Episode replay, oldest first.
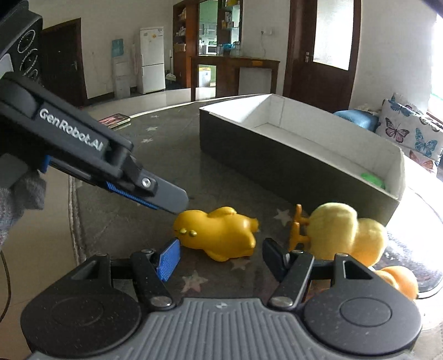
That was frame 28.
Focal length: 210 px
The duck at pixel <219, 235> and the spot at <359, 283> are 11.5 centimeters apart.
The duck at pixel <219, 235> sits 16.0 centimeters from the camera.
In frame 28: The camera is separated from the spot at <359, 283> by 5.7 centimeters.
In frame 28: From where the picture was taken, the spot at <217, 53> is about 234.5 centimeters away.
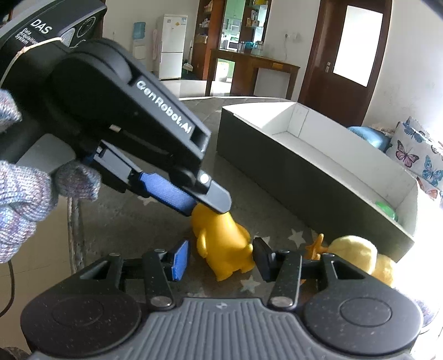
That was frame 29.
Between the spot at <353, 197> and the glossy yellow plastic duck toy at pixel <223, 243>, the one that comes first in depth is the glossy yellow plastic duck toy at pixel <223, 243>.
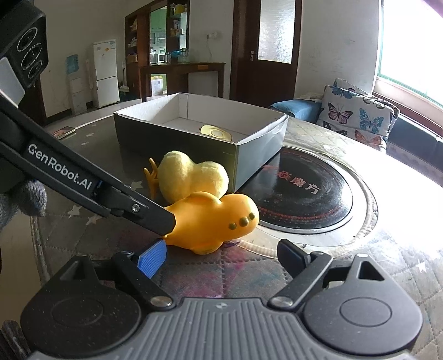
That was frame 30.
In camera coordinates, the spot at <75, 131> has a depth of 47.1 centimeters.
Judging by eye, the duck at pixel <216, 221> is 16.9 centimeters from the camera.
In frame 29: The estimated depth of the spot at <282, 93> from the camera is 231.2 centimeters.
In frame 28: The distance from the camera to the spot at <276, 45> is 191.8 centimeters.
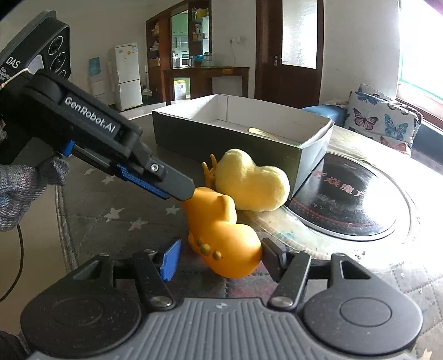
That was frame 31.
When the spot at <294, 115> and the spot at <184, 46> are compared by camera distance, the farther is the spot at <184, 46>.
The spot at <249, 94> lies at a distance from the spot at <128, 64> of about 270.3 centimeters.
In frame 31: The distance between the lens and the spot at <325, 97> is 168.3 centimeters.
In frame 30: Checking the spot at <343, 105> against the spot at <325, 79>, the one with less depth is the spot at <343, 105>.
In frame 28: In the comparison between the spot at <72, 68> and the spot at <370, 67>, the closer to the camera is the spot at <370, 67>.
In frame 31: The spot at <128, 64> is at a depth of 324.1 centimeters.
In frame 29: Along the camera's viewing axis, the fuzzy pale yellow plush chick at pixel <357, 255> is 11.4 centimeters out.
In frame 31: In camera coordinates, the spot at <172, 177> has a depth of 14.1 centimeters.
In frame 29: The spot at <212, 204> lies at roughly 13.6 centimeters from the camera.
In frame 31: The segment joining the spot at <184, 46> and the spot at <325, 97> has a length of 352.2 centimeters.
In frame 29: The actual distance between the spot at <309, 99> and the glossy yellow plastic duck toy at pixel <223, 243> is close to 251.3 centimeters.
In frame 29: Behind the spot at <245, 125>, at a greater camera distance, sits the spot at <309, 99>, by 190.2 centimeters.
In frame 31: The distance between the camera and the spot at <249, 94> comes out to 239.7 centimeters.
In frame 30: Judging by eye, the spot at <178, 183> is 20.8 centimeters from the camera.
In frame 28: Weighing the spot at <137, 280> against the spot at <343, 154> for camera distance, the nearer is the spot at <137, 280>.
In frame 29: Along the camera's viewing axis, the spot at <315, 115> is 32.8 centimeters out.
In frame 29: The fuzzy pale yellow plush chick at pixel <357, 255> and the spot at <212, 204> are 10.8 centimeters apart.
